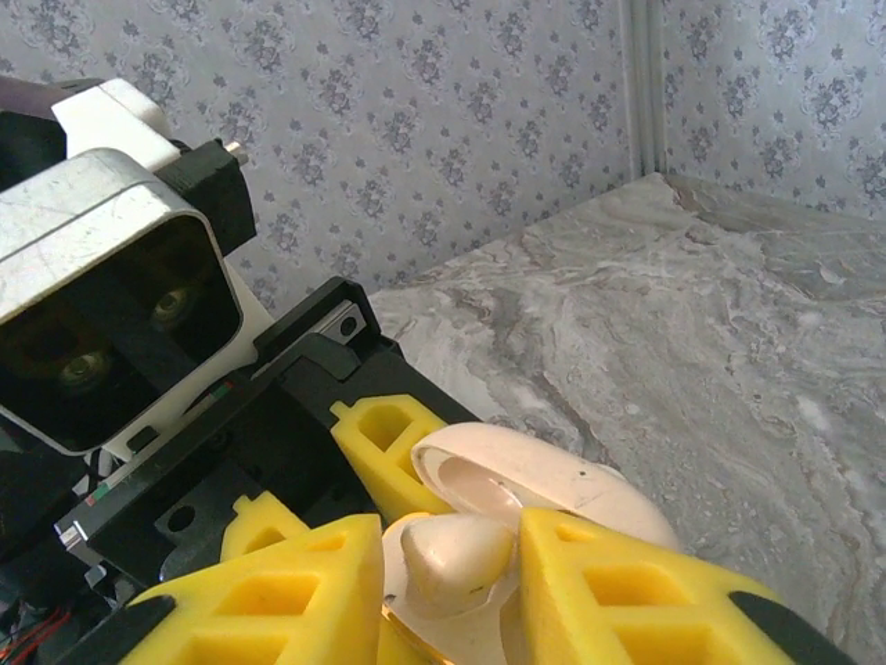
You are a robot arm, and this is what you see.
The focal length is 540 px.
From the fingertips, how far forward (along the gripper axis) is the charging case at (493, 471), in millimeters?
11
